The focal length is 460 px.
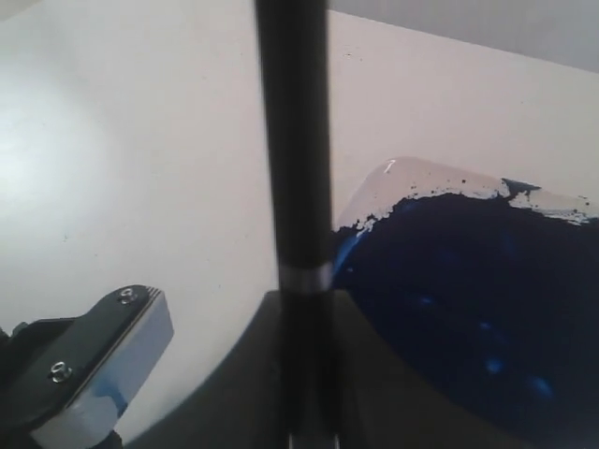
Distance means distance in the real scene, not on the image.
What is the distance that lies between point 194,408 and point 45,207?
1.621ft

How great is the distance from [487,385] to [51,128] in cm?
57.2

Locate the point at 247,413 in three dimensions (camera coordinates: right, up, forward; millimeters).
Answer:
(-7, -30, 67)

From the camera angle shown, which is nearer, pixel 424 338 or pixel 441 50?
pixel 424 338

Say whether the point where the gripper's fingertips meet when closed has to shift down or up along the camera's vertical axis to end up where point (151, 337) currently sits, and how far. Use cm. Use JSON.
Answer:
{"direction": "down", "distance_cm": 2.6}

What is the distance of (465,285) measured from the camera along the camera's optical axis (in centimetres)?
33.3

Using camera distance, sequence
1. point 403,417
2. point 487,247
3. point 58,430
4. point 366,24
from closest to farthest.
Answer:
point 403,417
point 58,430
point 487,247
point 366,24

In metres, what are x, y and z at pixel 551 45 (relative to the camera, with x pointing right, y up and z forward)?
(0.298, 0.187, 0.550)

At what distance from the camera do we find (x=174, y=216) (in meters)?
0.447

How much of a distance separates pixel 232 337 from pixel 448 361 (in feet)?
0.506

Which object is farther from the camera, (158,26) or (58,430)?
(158,26)

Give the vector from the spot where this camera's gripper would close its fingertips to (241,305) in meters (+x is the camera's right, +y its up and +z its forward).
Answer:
(-0.046, -0.047, 0.245)

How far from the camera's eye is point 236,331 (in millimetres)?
350

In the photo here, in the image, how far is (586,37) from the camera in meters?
0.516

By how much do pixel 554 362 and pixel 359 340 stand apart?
10.00 inches

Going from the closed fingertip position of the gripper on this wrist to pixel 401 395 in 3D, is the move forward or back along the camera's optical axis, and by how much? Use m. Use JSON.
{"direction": "back", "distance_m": 0.049}

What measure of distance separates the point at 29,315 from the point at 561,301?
41.6 centimetres

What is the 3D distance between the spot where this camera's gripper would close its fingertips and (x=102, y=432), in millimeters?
110

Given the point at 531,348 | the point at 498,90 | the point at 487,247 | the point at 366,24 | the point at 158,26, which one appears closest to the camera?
the point at 531,348

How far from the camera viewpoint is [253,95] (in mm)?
559

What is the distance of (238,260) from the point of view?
1.298 feet

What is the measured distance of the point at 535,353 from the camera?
29.2cm

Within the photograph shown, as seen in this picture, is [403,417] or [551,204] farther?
[551,204]

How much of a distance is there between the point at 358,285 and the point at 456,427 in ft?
0.954

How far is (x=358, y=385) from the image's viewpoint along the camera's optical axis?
0.244 ft

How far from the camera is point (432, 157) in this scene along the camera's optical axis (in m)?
0.432

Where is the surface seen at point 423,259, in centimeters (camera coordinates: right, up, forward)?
(9.5, -4.3, 35.4)
